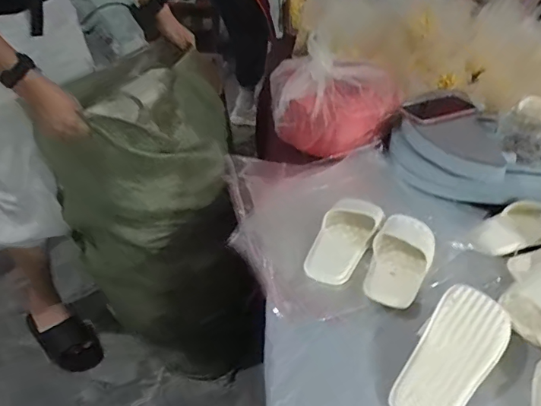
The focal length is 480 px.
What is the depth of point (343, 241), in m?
0.81
